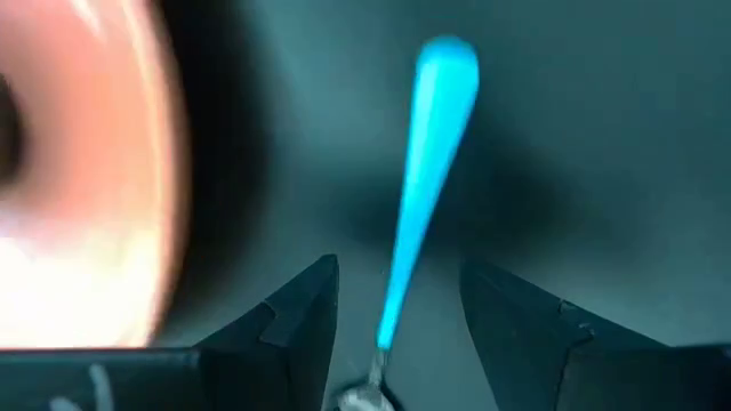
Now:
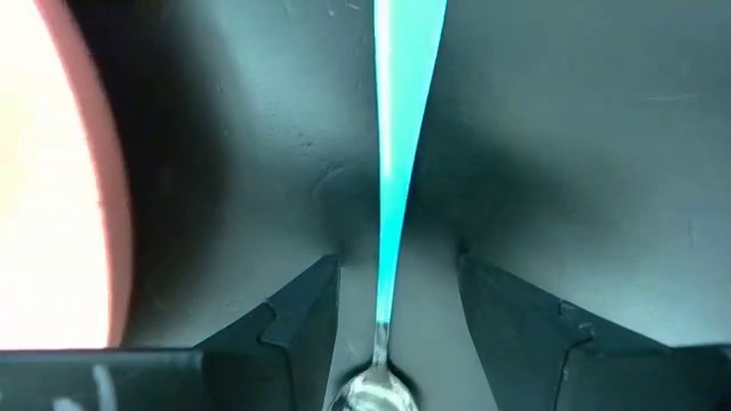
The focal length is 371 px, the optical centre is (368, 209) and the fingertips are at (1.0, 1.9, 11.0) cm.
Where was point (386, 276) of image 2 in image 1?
[395, 297]
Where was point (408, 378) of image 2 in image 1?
[397, 401]
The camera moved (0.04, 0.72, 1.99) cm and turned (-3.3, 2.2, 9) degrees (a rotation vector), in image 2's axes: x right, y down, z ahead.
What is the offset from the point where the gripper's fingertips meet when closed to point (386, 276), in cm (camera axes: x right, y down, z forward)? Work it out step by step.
Match in image 1: (395, 297)
Lens distortion: too large to triangulate
Depth ≈ 11.5 cm
Right of the camera = (x − centre x) × depth ÷ focal length = (386 − 368) × 11.5 ÷ 371 = 0.6 cm
Down from the camera = (y − centre y) × depth ÷ focal length = (276 − 209) × 11.5 ÷ 371 = 2.1 cm
Offset = (right, down, depth) − fingertips = (0.6, 2.1, 11.5) − (1.0, 1.9, 11.0) = (-0.4, 0.2, 0.5) cm
If I closed now, would that point be between the fingertips? yes
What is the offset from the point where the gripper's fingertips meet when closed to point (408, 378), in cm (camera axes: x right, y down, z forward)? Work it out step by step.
Match in image 1: (397, 401)
Lens distortion: small
With the camera's turn undone = (397, 401) rotated by (3.3, -2.2, -9) degrees = (409, 369)
Disparity in y = 369 − 378 = -9 px, too small to triangulate
Depth ≈ 13.3 cm
Right of the camera = (x − centre x) × depth ÷ focal length = (408 − 368) × 13.3 ÷ 371 = 1.4 cm
Down from the camera = (y − centre y) × depth ÷ focal length = (378 − 209) × 13.3 ÷ 371 = 6.1 cm
Offset = (right, down, depth) − fingertips = (1.4, 6.1, 13.3) − (1.0, 1.9, 11.0) = (0.4, 4.2, 2.3) cm
If I closed now, would that point be between the fingertips? no
